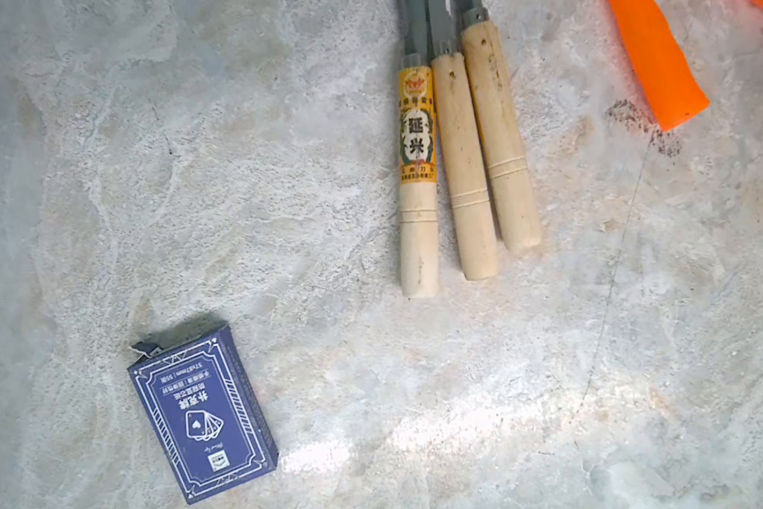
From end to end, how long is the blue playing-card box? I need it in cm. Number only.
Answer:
9.0
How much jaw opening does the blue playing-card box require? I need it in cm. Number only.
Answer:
6.3
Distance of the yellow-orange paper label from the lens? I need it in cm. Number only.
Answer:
27.9
